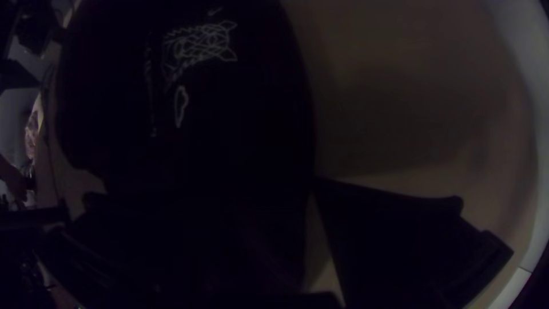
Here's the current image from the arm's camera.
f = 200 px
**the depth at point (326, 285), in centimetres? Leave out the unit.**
10.2

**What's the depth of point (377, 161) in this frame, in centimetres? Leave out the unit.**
12.2

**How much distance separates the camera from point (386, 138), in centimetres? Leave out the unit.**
12.3

